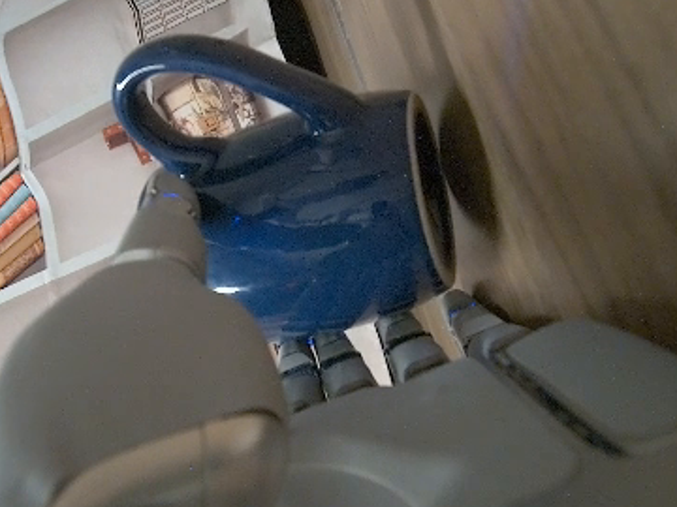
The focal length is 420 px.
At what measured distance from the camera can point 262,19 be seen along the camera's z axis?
53.7 cm

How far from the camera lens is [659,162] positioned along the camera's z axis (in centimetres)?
7.0

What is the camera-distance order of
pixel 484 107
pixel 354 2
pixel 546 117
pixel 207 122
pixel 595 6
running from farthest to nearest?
pixel 207 122 → pixel 354 2 → pixel 484 107 → pixel 546 117 → pixel 595 6

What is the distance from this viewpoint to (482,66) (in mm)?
117

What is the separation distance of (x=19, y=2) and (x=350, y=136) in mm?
760

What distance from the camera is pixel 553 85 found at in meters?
0.09

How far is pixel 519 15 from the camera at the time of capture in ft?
0.31

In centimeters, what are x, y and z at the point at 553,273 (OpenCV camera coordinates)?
(5.4, 0.5, 11.4)

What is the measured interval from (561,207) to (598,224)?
0.01 metres

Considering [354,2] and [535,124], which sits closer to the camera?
[535,124]

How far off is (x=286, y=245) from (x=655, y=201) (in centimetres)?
7.7

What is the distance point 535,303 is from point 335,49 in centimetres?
31.5

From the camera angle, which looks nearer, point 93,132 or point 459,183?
point 459,183

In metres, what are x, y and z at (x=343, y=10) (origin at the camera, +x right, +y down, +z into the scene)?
(0.000, -0.141, 0.282)

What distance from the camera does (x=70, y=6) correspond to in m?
0.59

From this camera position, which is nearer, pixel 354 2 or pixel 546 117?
pixel 546 117

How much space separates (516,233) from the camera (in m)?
0.13

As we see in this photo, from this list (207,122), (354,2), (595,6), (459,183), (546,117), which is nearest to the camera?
(595,6)

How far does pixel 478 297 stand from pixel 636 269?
10.6 cm

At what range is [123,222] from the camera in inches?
20.90

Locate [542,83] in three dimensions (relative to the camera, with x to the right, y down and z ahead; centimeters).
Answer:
(4.0, -3.1, 9.3)

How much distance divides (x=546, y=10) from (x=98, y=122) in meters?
0.60

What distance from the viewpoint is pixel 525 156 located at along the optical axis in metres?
0.11
